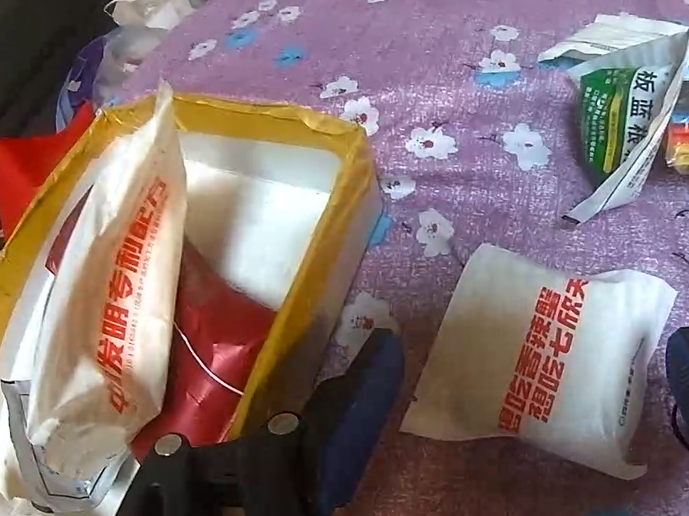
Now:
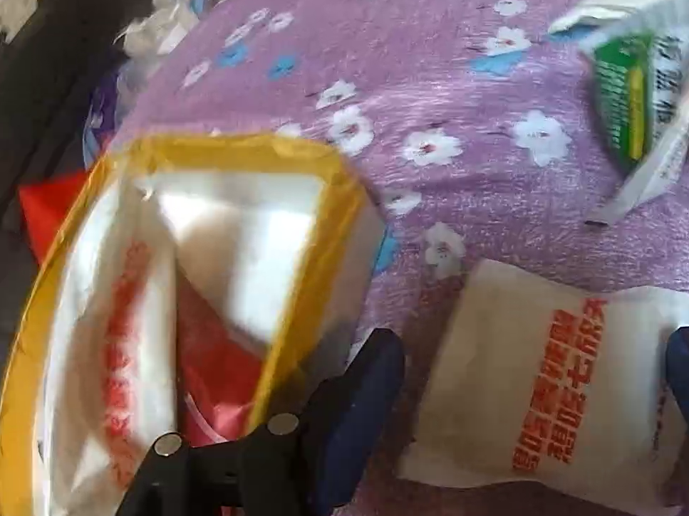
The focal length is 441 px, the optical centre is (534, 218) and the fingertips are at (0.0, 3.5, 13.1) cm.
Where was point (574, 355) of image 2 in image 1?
[556, 328]
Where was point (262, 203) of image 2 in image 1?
[263, 173]
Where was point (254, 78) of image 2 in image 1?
[261, 62]
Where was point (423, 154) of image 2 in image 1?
[423, 148]
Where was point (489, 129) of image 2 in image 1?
[482, 134]
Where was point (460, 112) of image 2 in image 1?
[459, 116]
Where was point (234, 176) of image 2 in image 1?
[248, 143]
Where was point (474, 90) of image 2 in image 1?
[474, 98]
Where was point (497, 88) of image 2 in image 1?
[493, 100]
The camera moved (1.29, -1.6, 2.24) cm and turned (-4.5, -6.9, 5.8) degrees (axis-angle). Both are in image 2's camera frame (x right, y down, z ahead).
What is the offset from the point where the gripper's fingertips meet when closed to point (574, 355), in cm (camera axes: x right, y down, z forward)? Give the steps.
Match in image 1: (556, 328)
Lens distortion: small
With the camera's turn undone = (556, 328) rotated by (4.5, 6.9, -5.8) degrees = (618, 288)
Disparity in y = 288 - 355 = -67 px
Pixels from centre = 288 - 218 = 70 px
Depth = (focal length * move down - pixels from centre * move ahead) / disparity = (441 * (-1.6) - 70 * 2.24) / (-67) = (-705.6 - 156.8) / (-67) = -862.4 / (-67) = 12.9 cm
Right of the camera ~ 1.2 cm
Down from the camera ~ 4.2 cm
From the fingertips = (right, down, depth) - fingertips = (1.2, 4.2, 12.9) - (0.0, 3.5, 13.1) = (1.2, 0.7, -0.2) cm
Would closing now pinch that exact spot? yes
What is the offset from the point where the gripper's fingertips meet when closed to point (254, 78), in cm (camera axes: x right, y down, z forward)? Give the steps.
Match in image 1: (261, 62)
Lens distortion: large, but it has little effect on this depth
With the camera's turn undone = (261, 62) rotated by (4.5, 6.9, -5.8) degrees = (308, 59)
Disparity in x = 308 - 254 = 54 px
Pixels from centre = 308 - 534 = -226 px
Depth = (focal length * move right - pixels from centre * move ahead) / disparity = (441 * 1.29 - (-226) * 2.24) / 54 = (568.89 - (-506.24)) / 54 = 1075.13 / 54 = 19.9 cm
Right of the camera ~ -15.5 cm
Down from the camera ~ -7.8 cm
From the fingertips = (right, down, depth) - fingertips = (-15.5, -7.8, 19.9) - (0.0, 3.5, 13.1) = (-15.5, -11.3, 6.8) cm
Would closing now pinch that exact spot? no
